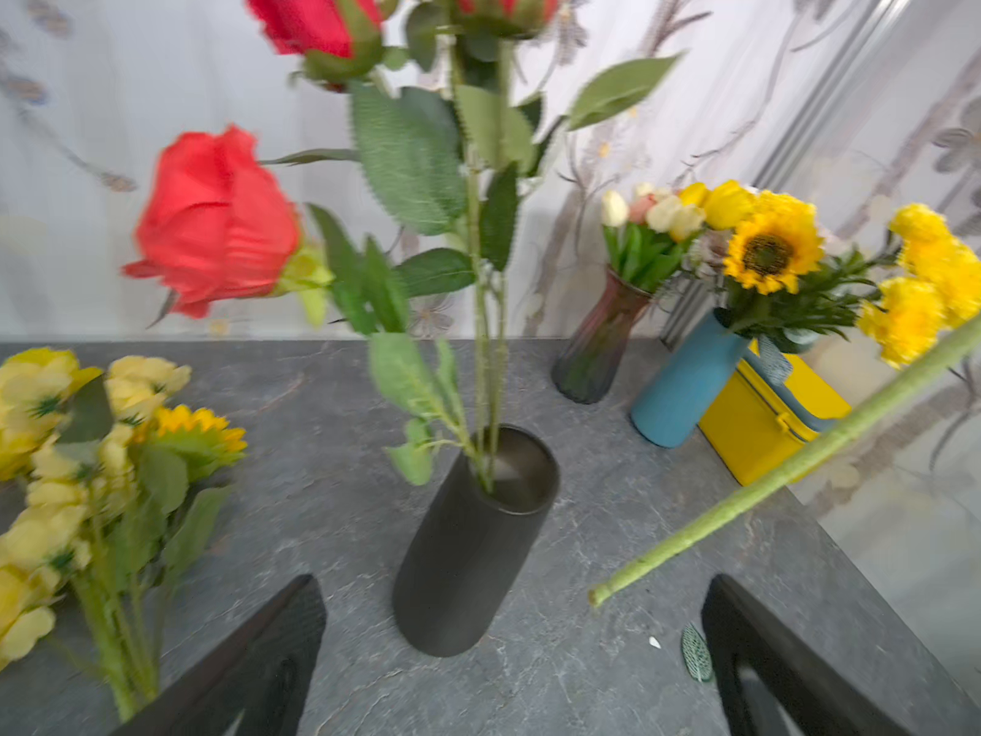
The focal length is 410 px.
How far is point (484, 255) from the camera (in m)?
0.221
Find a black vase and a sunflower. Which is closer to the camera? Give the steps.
Black vase: pixel (480, 530), depth ≈ 25.9 cm
Sunflower: pixel (774, 249), depth ≈ 44.5 cm
Comparison: 25.9 < 44.5
Closer: black vase
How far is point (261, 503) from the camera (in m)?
0.406
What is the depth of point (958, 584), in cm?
58.9
